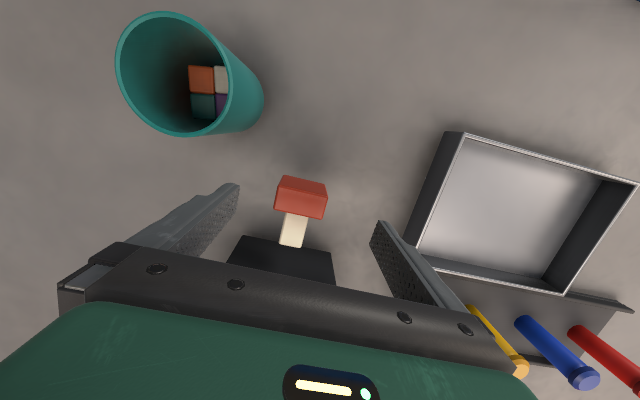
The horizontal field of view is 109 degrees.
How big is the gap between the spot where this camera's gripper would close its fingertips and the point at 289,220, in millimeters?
18

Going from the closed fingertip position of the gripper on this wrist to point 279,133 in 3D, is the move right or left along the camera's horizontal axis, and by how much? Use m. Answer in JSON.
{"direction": "left", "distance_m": 0.033}

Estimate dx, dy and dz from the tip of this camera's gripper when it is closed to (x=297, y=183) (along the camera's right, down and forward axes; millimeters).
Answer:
(-9, -27, 5)

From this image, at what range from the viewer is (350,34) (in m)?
0.218

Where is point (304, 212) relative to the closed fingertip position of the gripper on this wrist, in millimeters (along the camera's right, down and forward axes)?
(-3, -3, -5)

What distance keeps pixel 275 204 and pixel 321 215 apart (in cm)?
3.7

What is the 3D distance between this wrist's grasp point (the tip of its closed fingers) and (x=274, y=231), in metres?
0.105

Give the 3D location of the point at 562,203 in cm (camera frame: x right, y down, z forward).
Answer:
(29.1, 0.4, 27.8)

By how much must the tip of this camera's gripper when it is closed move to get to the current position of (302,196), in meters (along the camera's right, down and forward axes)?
(-0.004, -0.016, -0.009)

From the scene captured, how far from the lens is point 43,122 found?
0.229 metres

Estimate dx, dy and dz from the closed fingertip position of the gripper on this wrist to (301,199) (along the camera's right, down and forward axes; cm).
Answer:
(-0.5, -1.4, -0.8)

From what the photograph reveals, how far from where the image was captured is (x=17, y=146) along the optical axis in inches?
9.23

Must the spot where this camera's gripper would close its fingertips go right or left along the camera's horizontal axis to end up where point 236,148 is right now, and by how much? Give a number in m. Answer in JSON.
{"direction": "left", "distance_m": 0.079}

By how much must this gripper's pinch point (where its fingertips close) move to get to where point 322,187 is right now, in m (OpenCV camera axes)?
(0.012, -0.024, 0.014)

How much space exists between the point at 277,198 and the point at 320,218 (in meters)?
0.037

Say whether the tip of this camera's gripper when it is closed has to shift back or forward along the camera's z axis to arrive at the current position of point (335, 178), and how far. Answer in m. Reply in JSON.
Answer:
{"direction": "forward", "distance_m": 0.075}

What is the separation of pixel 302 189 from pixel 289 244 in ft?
0.174

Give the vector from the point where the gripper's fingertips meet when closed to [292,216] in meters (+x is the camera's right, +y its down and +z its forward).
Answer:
(-0.013, 0.001, 0.007)

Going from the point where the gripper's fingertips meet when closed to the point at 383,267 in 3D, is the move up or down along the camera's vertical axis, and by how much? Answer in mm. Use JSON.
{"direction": "down", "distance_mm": 33}

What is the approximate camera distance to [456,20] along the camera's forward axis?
219 millimetres
